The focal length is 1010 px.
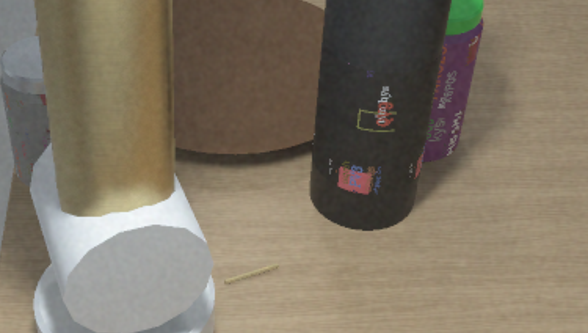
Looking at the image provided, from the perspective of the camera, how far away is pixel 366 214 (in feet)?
2.61

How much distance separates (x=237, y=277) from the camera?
2.486ft

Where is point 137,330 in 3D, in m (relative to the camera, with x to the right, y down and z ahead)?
(-0.101, 0.106, 0.651)

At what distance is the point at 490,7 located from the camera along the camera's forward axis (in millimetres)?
1066

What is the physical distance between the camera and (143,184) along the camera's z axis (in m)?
0.59

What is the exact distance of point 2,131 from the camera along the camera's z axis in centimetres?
230.1

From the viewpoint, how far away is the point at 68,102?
0.55 m

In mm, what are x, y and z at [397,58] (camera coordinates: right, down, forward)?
(71, -74, 697)

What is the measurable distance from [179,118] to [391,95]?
9.66 inches

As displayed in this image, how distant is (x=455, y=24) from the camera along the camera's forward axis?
777 millimetres

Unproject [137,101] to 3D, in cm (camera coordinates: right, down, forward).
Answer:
(-8.6, -3.6, 55.3)

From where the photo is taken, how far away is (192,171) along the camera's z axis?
2.782 feet

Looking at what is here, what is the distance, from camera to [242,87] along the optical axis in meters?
0.93
